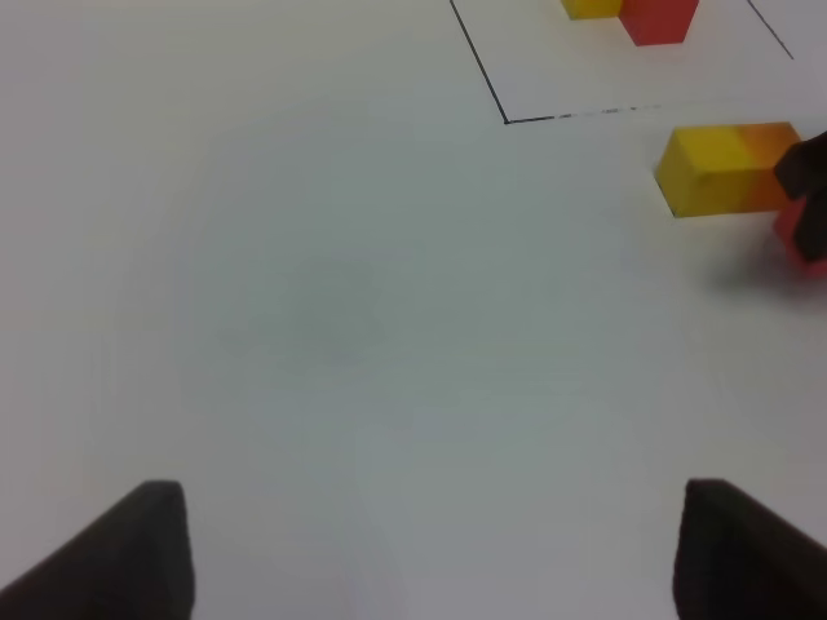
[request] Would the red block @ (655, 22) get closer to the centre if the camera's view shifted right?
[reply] Yes.
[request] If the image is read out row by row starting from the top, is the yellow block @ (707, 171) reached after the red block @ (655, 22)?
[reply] Yes.
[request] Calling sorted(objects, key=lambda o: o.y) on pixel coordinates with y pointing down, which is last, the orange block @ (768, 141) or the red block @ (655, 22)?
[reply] The orange block.
